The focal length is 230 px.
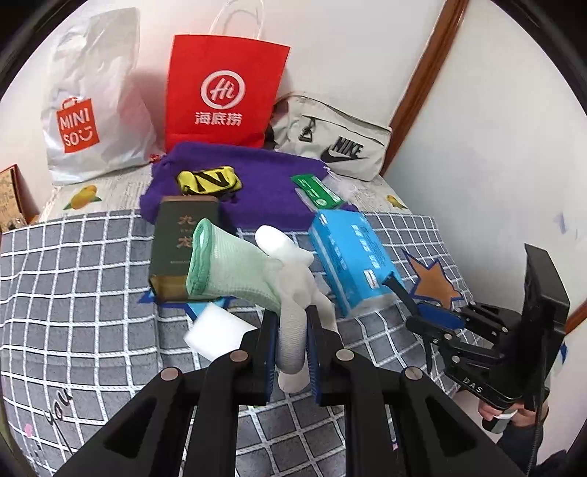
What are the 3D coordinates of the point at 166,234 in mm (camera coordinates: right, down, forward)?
(-133, -22, 217)

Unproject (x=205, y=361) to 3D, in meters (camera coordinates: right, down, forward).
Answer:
(-0.088, 0.111, 0.204)

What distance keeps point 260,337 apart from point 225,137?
45.8cm

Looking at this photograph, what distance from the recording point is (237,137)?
1.423ft

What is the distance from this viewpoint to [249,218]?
325 millimetres

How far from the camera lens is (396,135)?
2.222ft

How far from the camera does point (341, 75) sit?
18.98 inches

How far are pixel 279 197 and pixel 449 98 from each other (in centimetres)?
67.6

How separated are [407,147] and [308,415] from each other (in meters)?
0.846

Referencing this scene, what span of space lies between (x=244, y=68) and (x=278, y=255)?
1.320 feet

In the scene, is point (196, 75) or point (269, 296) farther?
point (196, 75)

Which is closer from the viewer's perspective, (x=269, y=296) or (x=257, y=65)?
(x=269, y=296)

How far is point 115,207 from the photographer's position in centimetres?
28.5

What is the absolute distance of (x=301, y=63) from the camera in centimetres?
42.8

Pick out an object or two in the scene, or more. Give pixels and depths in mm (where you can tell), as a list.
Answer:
- purple towel (257, 176): 431 mm
- dark box (183, 239): 221 mm
- checked bedspread (73, 294)
- pale green cuff (239, 272)
- white foam block (217, 330): 192 mm

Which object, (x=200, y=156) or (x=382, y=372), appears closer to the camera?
(x=382, y=372)

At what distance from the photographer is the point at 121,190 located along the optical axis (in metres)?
0.310

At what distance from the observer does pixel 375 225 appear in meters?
0.444
